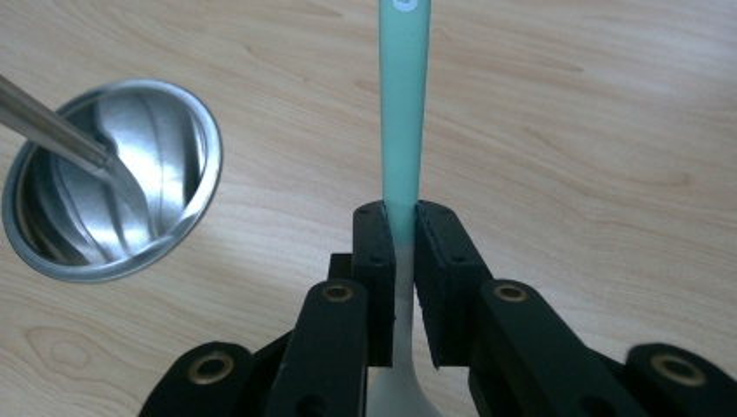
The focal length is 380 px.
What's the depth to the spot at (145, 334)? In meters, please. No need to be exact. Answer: 0.21 meters
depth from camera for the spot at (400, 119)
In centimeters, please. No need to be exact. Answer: 9 centimeters
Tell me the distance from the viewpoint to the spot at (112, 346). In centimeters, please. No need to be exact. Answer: 21 centimeters
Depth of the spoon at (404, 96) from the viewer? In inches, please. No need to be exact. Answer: 3 inches
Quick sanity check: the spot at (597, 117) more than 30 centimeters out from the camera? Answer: No
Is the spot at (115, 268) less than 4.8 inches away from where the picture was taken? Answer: No
